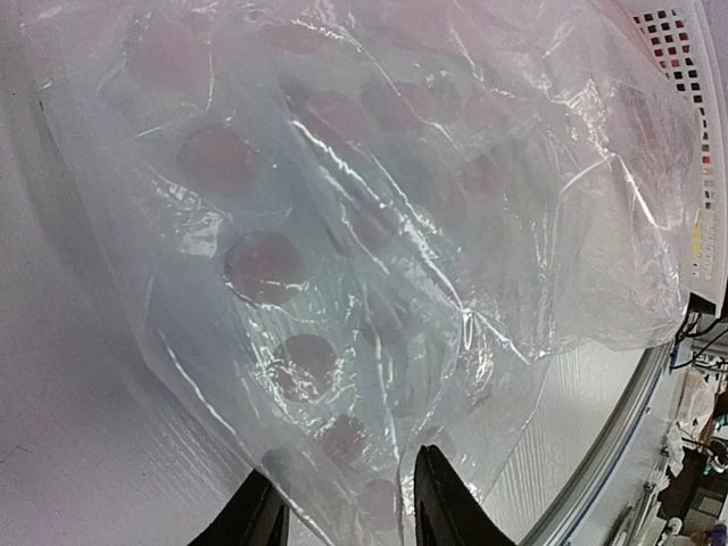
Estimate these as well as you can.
Depth estimate for the surface at 460,258, please.
A) 7.1 in
B) 3.4 in

A

depth check: the surface at 397,511 vs the surface at 241,373, which is farther
A) the surface at 241,373
B) the surface at 397,511

B

Give me the depth of the surface at 412,181.
A) 6.3 in
B) 2.9 in
C) 0.6 in
D) 1.3 in

A

how far away is the surface at 397,511 from the surface at 460,258
A) 5.4 in
B) 11.0 in

A

From where this photo was taken, how far away is the surface at 297,460?
A) 3.7 in
B) 2.4 in
C) 5.6 in

C

Taking 3 in as the threshold, is the surface at 288,135 beyond it from the camera?
A) Yes
B) No

A

What is the Euclidean distance between the surface at 288,135 and the surface at 297,460?
A) 11.5 in
B) 4.9 in
C) 7.5 in
D) 3.2 in

B

Where along the depth axis is the surface at 66,325, counting from the camera?
A) 3.7 in
B) 2.1 in

A

